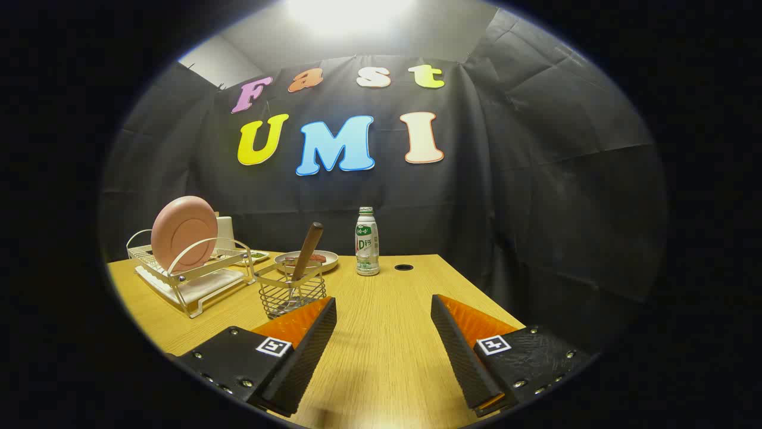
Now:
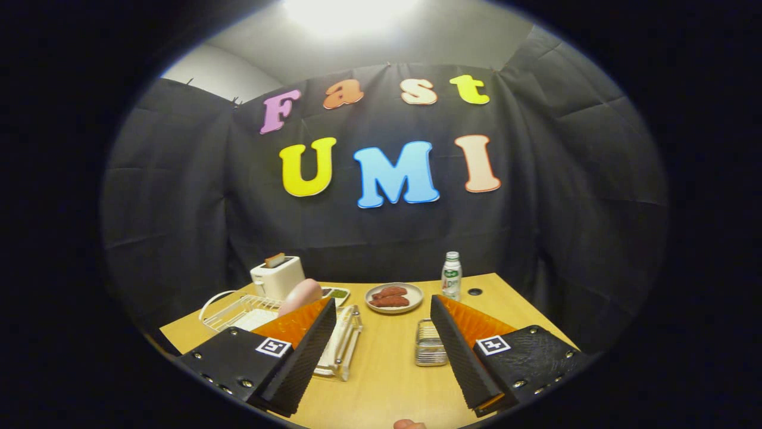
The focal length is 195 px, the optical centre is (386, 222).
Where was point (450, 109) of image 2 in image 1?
[402, 91]
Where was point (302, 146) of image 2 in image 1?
[260, 122]
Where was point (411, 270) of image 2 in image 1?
[342, 241]
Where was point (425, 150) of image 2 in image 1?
[367, 123]
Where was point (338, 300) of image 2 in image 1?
[253, 259]
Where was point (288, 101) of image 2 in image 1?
[260, 86]
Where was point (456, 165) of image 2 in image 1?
[398, 138]
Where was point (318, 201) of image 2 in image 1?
[263, 169]
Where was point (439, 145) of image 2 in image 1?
[383, 120]
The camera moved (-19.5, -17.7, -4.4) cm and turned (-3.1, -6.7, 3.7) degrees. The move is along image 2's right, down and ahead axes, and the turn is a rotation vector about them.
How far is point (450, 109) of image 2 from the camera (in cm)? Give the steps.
Same point in image 1: (402, 91)
Lens distortion: too large to triangulate
Depth ≈ 74.1 cm
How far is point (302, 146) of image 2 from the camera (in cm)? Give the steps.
Same point in image 1: (260, 122)
Lens distortion: too large to triangulate
Depth ≈ 81.0 cm
